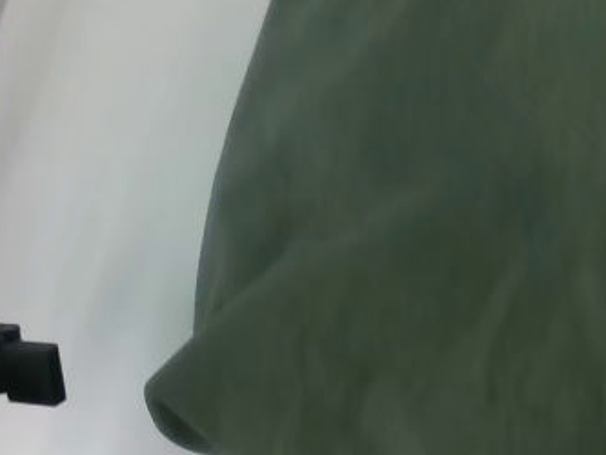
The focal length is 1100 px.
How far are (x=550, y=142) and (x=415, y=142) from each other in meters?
0.054

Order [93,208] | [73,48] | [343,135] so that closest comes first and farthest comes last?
[343,135]
[93,208]
[73,48]

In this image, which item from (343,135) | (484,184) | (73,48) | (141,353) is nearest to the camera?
(484,184)

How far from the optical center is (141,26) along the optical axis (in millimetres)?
571

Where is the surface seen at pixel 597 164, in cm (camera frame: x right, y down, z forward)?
(7.4, -1.6, 27.6)

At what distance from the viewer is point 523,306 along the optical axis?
0.931ft

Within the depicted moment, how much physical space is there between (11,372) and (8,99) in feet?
1.264

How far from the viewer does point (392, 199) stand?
0.336 metres

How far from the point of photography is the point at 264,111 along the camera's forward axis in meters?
0.400

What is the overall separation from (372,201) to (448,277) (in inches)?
1.78

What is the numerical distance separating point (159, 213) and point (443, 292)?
21.4 cm

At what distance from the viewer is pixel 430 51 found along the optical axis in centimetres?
34.4

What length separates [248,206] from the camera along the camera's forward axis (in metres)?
0.386

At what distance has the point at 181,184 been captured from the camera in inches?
19.17

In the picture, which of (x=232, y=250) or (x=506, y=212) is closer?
(x=506, y=212)

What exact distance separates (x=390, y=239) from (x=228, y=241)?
0.077 metres

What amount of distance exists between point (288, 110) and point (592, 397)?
17.2 centimetres

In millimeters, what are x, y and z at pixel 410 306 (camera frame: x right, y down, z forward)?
(31, 23, 317)

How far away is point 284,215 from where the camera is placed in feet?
1.221

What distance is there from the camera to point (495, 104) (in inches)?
12.36

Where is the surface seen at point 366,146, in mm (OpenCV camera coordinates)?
(20, -26, 353)

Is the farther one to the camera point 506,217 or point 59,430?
point 59,430

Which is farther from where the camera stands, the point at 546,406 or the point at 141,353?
the point at 141,353
